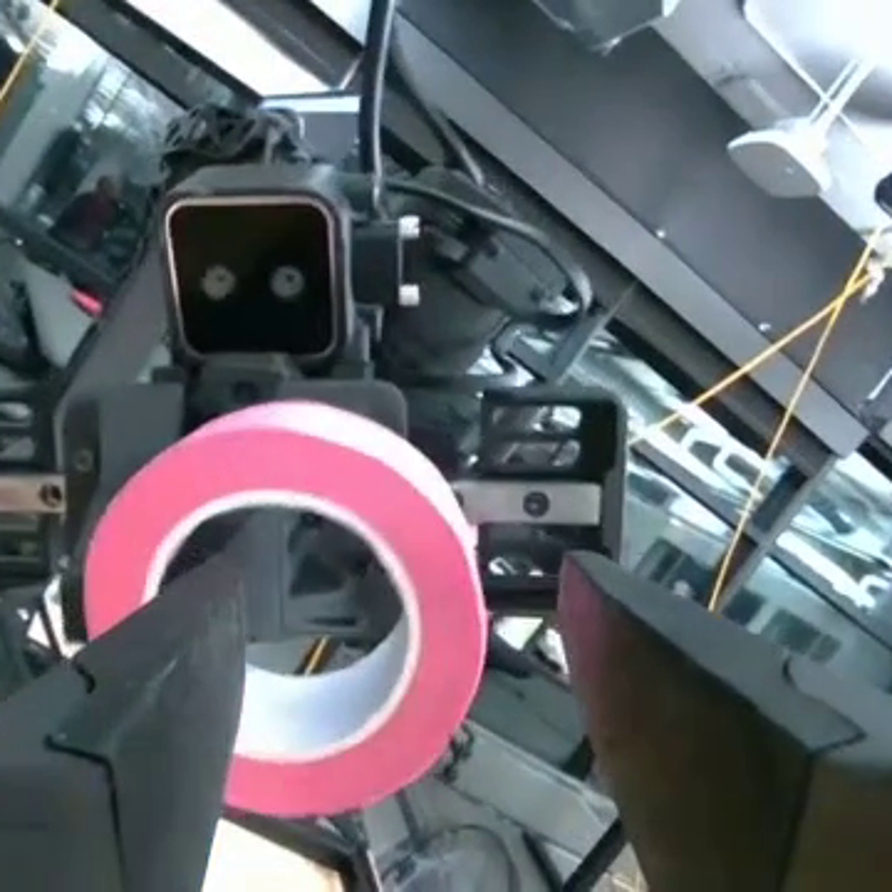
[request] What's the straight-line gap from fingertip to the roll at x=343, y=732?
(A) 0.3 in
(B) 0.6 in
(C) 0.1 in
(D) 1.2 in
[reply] D
